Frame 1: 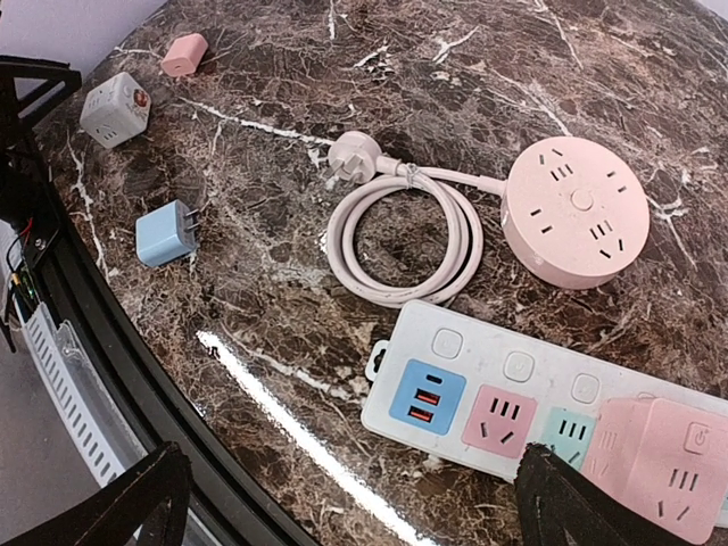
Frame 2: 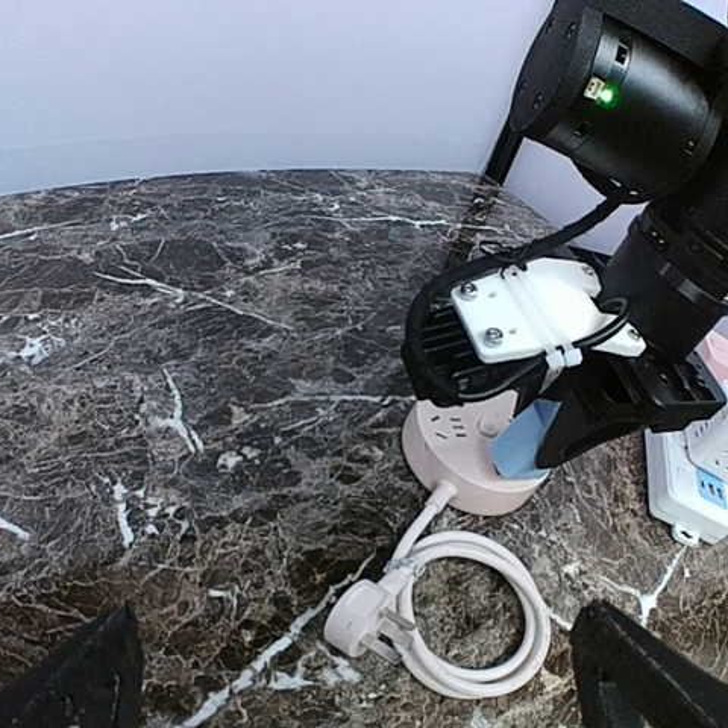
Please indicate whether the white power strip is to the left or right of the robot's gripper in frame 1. right
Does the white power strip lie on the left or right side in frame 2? right
